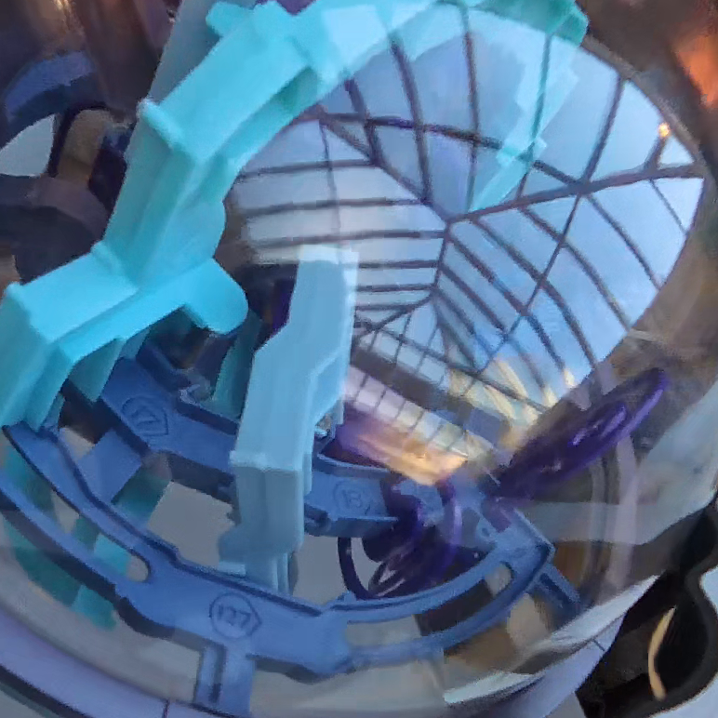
Find the depth of the surface at (x=611, y=259).
Answer: 101 millimeters
What depth does the camera see the surface at (x=299, y=1) at?
Answer: 94 millimeters
Guess how far the surface at (x=498, y=132) is from the lens.
Answer: 98 millimeters
What's the range from the camera to the surface at (x=196, y=579)?
Answer: 85 millimeters
